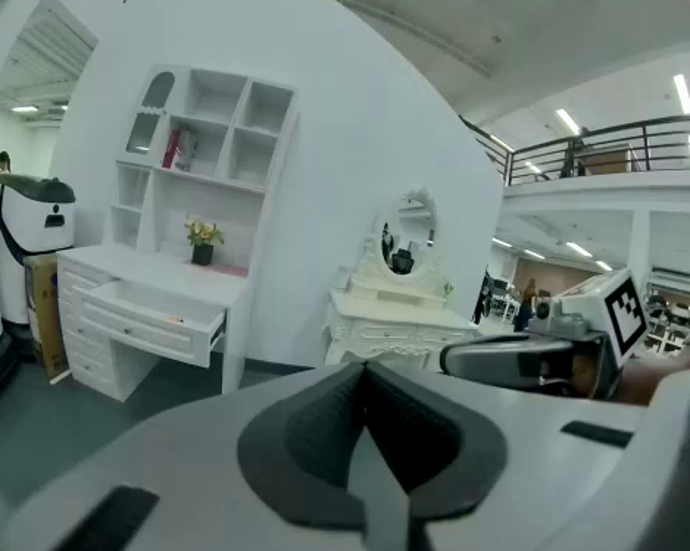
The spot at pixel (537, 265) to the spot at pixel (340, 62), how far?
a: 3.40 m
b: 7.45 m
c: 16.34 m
b: 7.45 m

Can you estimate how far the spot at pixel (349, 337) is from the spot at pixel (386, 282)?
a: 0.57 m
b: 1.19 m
a: 0.57 m

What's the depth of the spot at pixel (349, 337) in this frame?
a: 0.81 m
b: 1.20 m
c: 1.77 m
b: 1.20 m

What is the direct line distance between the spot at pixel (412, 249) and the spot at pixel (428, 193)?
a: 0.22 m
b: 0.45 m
b: 0.45 m

